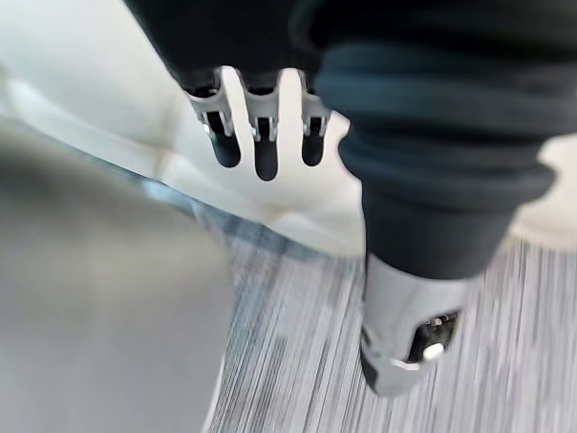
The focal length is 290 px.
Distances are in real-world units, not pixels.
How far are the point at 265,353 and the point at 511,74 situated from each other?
2.166ft

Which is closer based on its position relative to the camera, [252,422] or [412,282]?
[412,282]

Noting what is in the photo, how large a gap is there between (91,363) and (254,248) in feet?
1.51

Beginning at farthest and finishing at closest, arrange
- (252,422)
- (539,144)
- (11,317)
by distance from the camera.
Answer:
(252,422) → (11,317) → (539,144)

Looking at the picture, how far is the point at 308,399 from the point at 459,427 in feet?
1.74

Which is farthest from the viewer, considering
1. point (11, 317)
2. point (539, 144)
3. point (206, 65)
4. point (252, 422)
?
point (252, 422)

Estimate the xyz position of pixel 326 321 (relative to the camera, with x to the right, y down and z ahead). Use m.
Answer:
(0.091, 0.253, 0.688)

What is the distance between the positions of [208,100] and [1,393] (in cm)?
18.5

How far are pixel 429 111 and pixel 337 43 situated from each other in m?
0.02

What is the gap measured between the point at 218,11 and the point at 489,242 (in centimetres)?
8.1

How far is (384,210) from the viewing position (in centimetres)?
6.3

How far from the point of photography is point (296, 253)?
68.2 centimetres

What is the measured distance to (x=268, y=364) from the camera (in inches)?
24.25

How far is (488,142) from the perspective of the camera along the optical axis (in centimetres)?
4.9

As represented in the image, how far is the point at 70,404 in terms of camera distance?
0.560ft

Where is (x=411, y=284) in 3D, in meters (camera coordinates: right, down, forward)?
(0.028, 0.016, 0.065)

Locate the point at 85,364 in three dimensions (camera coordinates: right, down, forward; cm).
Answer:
(-12.8, 9.3, 18.3)

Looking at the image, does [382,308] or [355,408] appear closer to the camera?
[382,308]

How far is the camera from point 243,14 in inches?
2.73

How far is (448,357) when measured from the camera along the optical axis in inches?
33.01

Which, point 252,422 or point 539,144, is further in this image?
point 252,422

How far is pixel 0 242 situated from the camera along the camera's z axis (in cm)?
16.8

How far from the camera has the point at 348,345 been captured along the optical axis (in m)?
0.70
